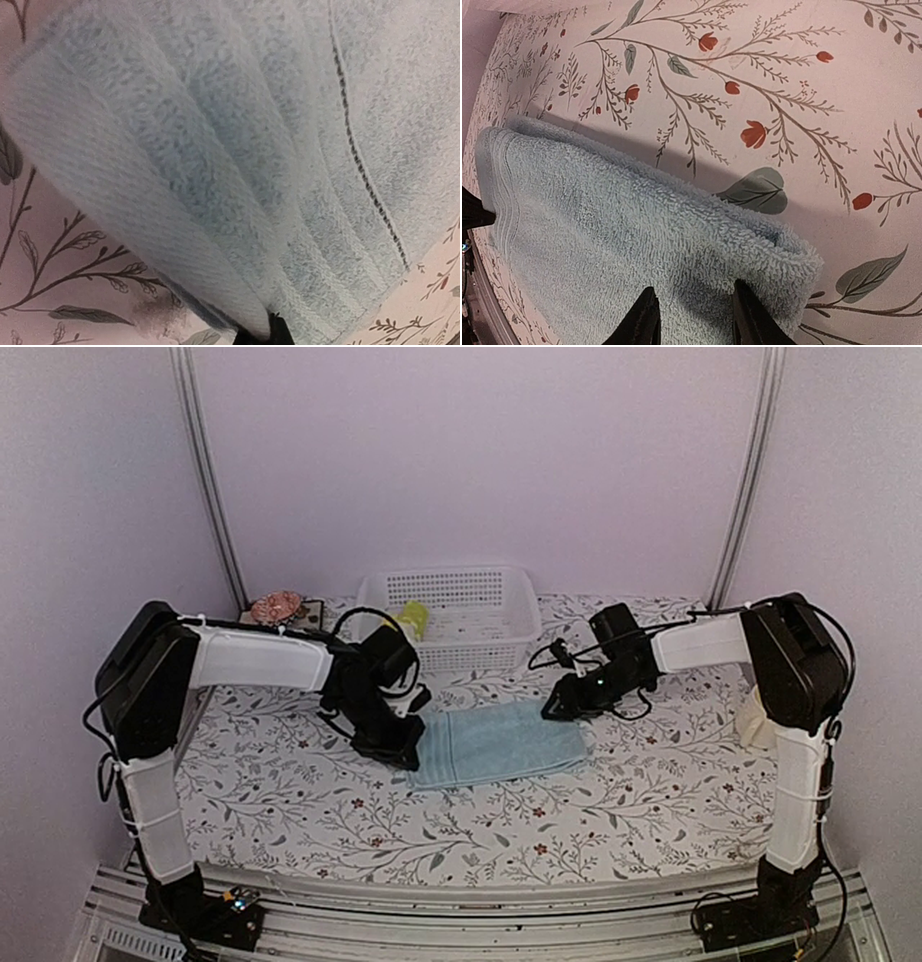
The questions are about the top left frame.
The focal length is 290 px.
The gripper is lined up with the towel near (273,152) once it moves 0.3 cm to the right and 5.7 cm up.
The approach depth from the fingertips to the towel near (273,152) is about 2.1 cm.
